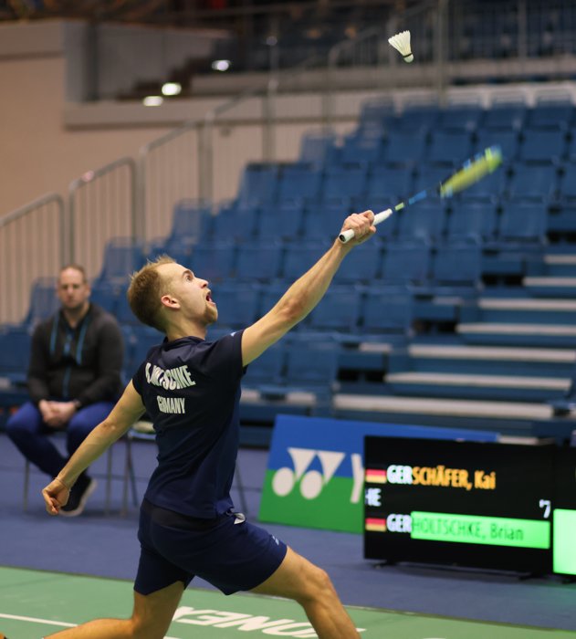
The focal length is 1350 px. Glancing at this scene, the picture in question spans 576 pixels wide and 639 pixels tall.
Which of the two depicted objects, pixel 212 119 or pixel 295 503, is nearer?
pixel 295 503

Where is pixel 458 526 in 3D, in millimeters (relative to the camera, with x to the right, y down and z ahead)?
(935, 1132, 7398)

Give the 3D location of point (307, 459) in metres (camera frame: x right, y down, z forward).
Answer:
(0.13, 0.92, 8.85)

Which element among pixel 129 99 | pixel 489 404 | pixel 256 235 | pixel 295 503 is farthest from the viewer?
pixel 129 99

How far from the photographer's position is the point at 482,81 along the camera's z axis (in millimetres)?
17203

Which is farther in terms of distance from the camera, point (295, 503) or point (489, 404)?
point (489, 404)

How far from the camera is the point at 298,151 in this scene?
56.0 feet

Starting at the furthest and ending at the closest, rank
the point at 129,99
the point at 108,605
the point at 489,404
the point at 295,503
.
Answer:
1. the point at 129,99
2. the point at 489,404
3. the point at 295,503
4. the point at 108,605

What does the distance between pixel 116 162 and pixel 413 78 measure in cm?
410

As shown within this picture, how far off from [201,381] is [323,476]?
173 inches

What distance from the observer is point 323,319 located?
13.2 m

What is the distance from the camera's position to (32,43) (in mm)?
18516

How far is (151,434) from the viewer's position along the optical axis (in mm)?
9047

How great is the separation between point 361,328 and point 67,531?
16.0ft

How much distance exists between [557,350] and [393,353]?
1.52 m

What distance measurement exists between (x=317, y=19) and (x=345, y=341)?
8.87m

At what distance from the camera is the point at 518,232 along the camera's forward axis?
1366 cm

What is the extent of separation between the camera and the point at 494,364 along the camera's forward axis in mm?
12578

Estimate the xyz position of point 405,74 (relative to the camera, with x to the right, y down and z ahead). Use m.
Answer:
(1.53, -3.18, 17.55)

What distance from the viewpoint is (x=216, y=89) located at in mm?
19312

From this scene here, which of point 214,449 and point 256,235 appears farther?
point 256,235

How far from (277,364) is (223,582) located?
818 cm

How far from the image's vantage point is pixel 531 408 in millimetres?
11531
